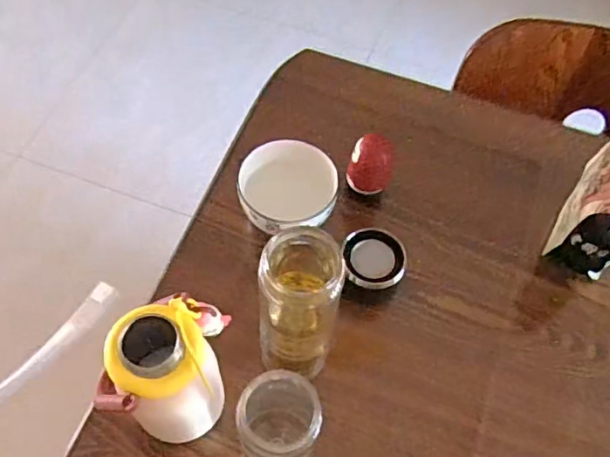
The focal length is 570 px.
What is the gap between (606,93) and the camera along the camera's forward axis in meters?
0.878

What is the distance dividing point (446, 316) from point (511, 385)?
0.103 m

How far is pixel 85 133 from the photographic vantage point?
1875 millimetres

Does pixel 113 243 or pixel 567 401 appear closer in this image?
pixel 567 401

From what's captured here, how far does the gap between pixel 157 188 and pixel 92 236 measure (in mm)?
212

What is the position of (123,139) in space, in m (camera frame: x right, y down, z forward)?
(-0.560, -0.265, 1.805)

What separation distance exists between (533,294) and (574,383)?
4.34 inches

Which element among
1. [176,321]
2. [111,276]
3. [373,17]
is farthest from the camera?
[373,17]

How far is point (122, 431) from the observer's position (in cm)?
55.2

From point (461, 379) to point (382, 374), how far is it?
3.46 inches

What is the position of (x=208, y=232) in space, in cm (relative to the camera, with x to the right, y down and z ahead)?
(-11.9, 0.7, 70.3)

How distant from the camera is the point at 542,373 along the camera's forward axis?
0.621m

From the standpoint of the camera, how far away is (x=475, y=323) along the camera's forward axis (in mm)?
645

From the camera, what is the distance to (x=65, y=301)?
1409 mm

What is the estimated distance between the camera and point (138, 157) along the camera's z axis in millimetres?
1707

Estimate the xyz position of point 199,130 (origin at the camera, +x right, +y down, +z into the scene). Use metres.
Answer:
(-0.322, -0.290, 1.787)

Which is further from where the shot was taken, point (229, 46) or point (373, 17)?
point (373, 17)

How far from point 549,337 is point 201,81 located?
169.6 cm

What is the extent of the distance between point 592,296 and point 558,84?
337 mm

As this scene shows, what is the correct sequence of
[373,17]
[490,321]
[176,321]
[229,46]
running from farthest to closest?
[373,17], [229,46], [490,321], [176,321]

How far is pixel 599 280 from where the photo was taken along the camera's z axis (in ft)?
2.288

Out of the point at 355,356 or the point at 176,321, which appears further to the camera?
the point at 355,356

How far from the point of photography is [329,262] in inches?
17.89
